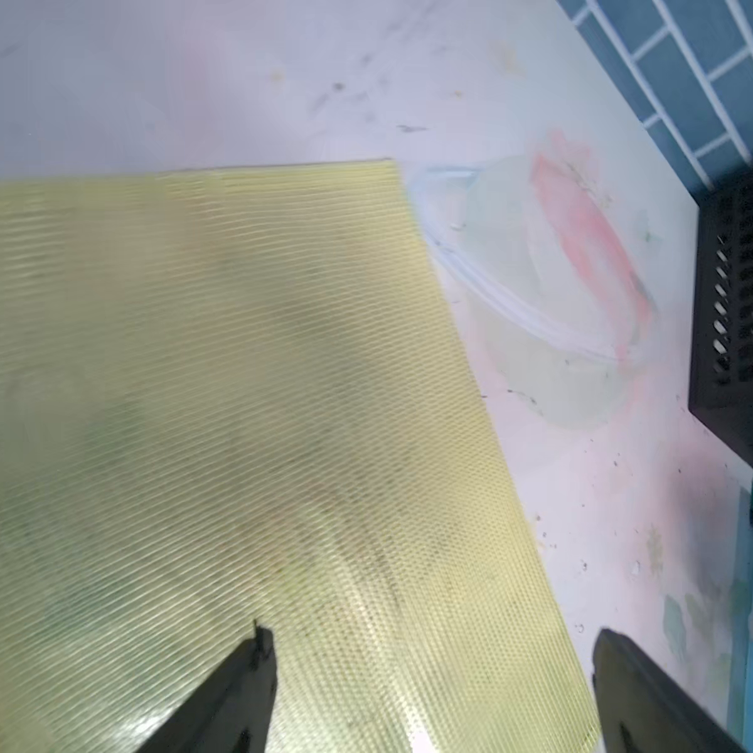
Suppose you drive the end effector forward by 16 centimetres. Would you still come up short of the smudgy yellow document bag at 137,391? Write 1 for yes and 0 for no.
0
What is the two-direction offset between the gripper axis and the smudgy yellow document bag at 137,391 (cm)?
Approximately 10.9 centimetres to the left and 2.2 centimetres up.
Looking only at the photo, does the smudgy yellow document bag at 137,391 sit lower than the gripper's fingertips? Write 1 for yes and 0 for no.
0.
